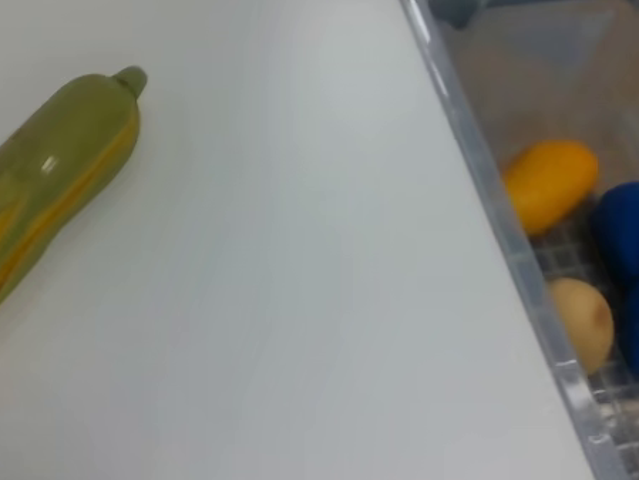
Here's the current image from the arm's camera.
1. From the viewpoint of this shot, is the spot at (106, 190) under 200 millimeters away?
no
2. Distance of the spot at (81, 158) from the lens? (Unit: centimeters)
41.1 centimeters
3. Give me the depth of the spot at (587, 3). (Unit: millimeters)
635 millimeters
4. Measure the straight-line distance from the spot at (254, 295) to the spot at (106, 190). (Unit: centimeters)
9.7 centimeters
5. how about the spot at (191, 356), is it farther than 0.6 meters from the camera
no
